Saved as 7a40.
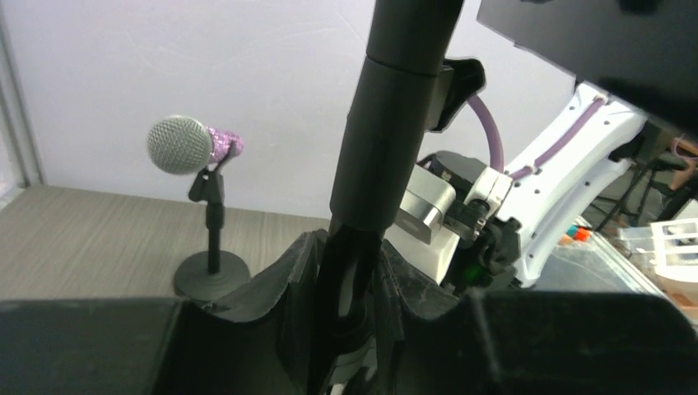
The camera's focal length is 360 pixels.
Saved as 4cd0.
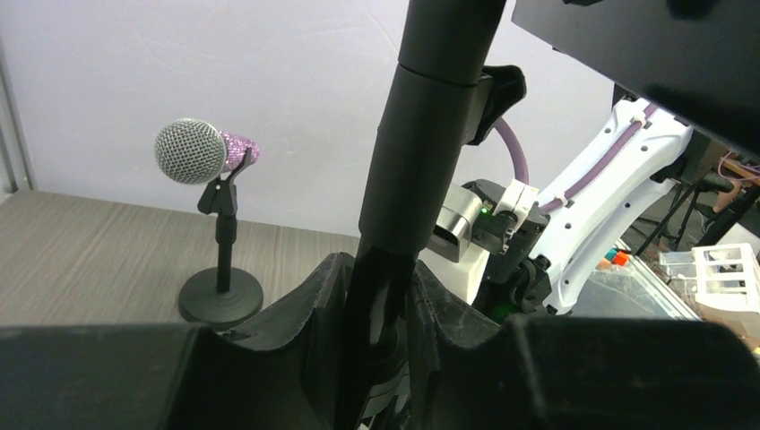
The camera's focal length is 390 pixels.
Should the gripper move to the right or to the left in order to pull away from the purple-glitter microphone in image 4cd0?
Right.
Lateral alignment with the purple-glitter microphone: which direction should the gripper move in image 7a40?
Left.
